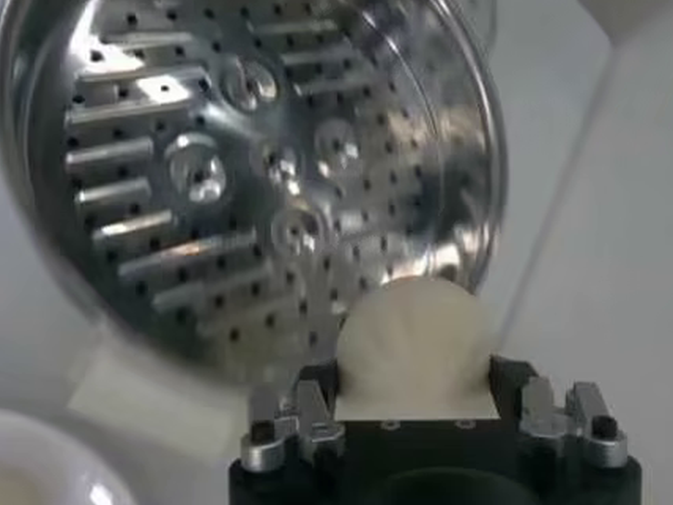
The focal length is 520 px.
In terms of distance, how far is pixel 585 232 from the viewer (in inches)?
24.10

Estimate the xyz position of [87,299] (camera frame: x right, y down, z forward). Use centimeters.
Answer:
(-12.9, 2.4, 28.5)

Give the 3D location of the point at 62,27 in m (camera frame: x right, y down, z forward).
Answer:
(-0.155, -0.128, 0.311)

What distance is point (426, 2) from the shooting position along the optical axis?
1.167 ft

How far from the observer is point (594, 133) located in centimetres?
69.7

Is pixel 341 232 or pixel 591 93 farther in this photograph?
pixel 591 93

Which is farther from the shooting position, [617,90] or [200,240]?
[617,90]

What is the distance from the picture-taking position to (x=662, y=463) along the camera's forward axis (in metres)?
0.408

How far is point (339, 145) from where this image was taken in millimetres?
388

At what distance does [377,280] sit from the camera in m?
0.390

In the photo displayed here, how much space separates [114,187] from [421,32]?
23.7 cm

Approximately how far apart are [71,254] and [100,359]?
8.0cm

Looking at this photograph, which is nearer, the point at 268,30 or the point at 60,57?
the point at 60,57

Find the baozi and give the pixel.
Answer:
(415,340)

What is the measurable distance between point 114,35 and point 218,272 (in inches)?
6.22

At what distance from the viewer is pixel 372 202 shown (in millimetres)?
394

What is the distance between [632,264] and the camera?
1.751 ft

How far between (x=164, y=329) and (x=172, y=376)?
0.064 m
